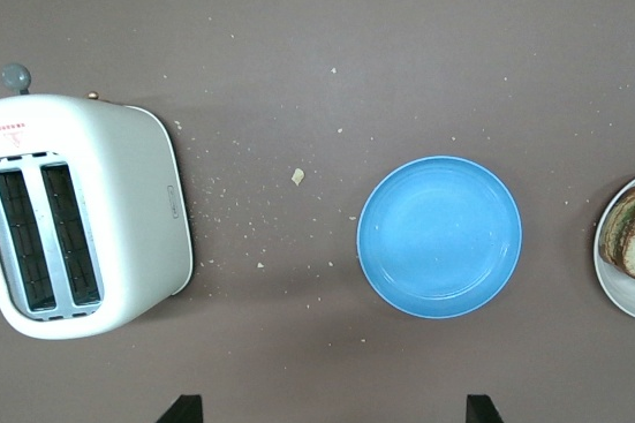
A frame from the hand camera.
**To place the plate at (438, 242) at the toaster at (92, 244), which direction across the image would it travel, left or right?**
left

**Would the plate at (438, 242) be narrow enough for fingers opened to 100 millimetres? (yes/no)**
no

